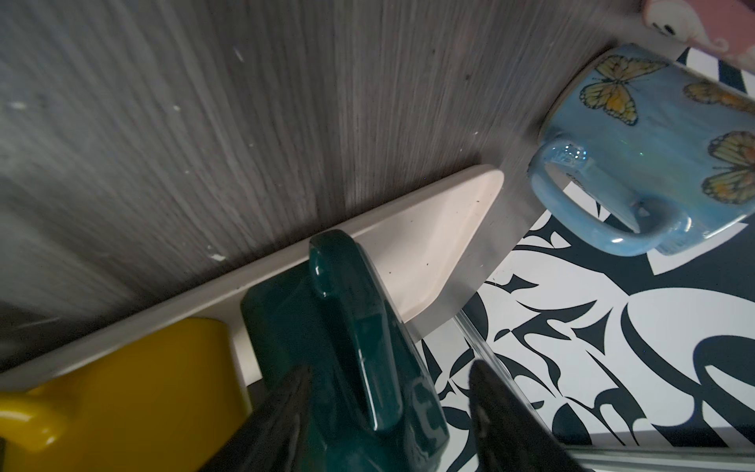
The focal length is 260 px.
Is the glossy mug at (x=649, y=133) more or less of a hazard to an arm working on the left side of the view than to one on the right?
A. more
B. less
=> B
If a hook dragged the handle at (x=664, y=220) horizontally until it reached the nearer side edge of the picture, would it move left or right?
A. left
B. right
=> B
